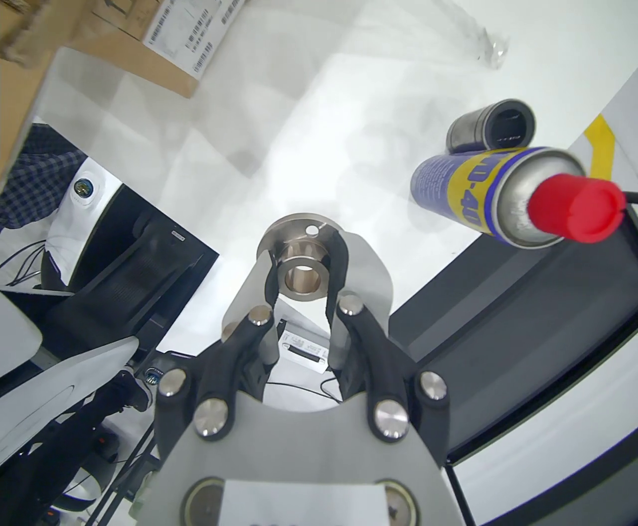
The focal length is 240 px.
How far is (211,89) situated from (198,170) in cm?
9.7

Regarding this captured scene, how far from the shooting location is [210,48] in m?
0.246

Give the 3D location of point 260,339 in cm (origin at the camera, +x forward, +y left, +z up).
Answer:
(8.3, 1.8, -3.0)

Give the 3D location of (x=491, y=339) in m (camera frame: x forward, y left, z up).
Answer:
(0.573, -0.455, -0.217)

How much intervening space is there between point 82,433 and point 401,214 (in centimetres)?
135.7

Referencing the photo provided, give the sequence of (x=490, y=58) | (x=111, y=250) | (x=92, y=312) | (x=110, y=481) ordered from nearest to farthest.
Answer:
1. (x=490, y=58)
2. (x=92, y=312)
3. (x=111, y=250)
4. (x=110, y=481)

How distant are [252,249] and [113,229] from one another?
1.777 ft

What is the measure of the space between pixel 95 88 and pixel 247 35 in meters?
0.206

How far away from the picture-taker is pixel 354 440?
0.180 ft

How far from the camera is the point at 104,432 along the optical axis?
1.274 meters

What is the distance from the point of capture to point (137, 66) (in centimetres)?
19.0

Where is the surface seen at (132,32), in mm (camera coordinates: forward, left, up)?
(164, 136, 169)

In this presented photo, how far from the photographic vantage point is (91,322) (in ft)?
1.826

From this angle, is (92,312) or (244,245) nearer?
(244,245)

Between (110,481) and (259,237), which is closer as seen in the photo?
(259,237)

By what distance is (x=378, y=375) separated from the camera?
2.62 inches

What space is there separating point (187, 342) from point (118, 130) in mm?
576

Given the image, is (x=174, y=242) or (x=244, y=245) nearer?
(x=244, y=245)

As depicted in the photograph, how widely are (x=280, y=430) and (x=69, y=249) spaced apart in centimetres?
84.5

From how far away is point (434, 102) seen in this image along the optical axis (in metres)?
0.262

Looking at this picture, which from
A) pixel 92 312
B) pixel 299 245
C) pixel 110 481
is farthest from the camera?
pixel 110 481

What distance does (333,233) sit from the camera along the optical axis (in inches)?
4.82

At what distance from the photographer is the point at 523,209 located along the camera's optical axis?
135 mm
